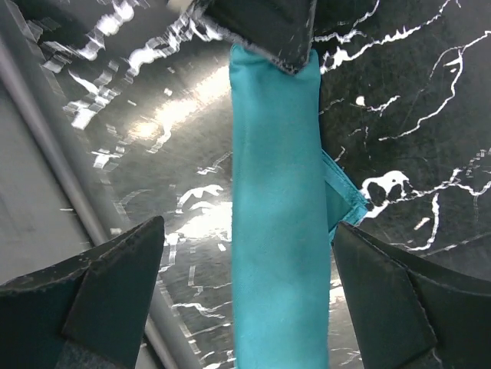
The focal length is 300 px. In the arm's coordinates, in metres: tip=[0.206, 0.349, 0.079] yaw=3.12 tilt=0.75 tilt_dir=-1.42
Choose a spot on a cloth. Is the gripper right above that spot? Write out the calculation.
Cloth: pixel (284, 221)
Going straight down, the gripper lands at: (253, 213)
Offset right in the picture: about 0.018 m
Offset up in the picture: about -0.004 m
Picture right, in the arm's axes = (cos(yaw), sin(yaw)) = (cos(3.12), sin(3.12)) = (-1.000, 0.022)
Picture up, in the arm's axes = (-sin(yaw), cos(yaw)) = (-0.022, -1.000)
Move = offset right * picture right + offset up * picture up = 0.018 * (-1.000, 0.022) + (-0.004) * (-0.022, -1.000) = (-0.018, 0.004) m
Goal = tip + move = (0.206, 0.349) + (-0.018, 0.004) = (0.188, 0.353) m
Distance to move = sqrt((-0.018)^2 + 0.004^2) = 0.018 m
Lined up (within 0.02 m)? 0.018 < 0.02, so yes
